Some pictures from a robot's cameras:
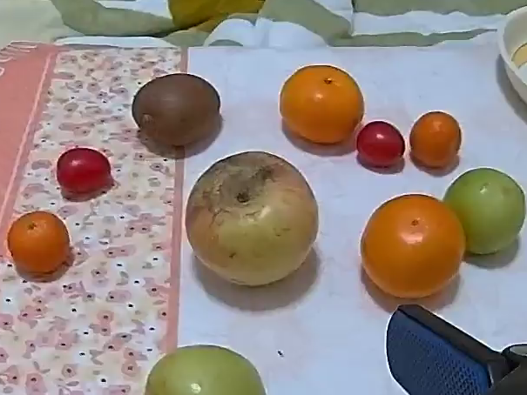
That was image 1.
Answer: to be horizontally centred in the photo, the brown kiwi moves right.
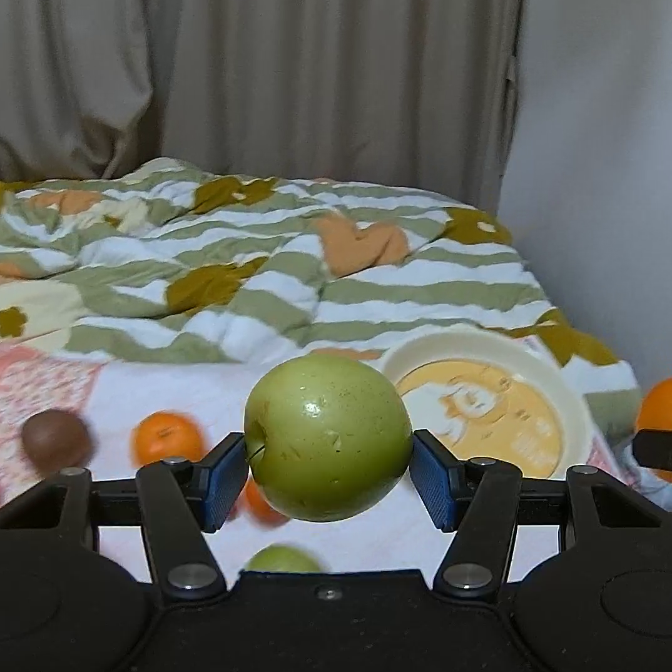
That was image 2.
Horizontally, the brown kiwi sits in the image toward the left.
